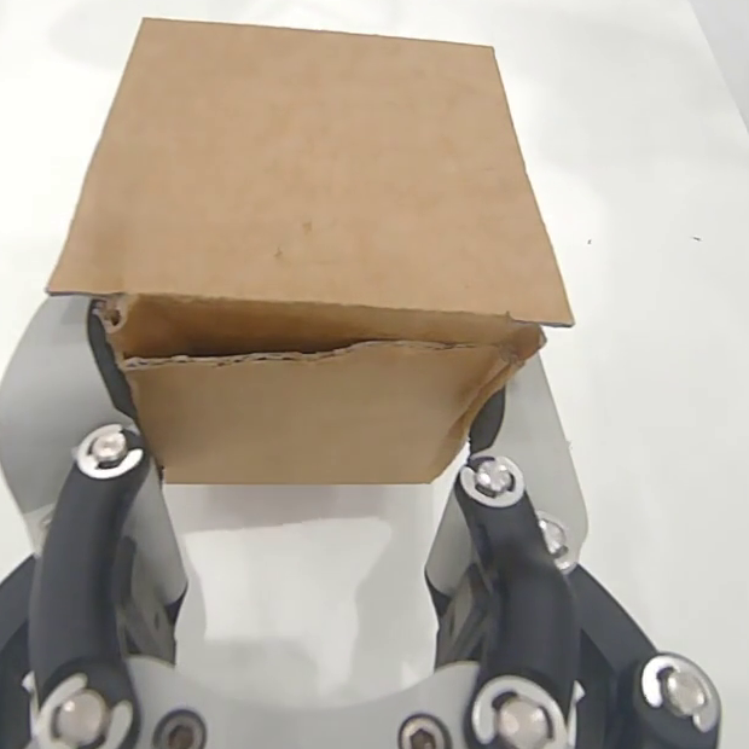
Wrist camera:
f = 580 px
I'm wondering whether the carton at (302,198) is less wide than 10 cm.
(a) Yes (b) No
a
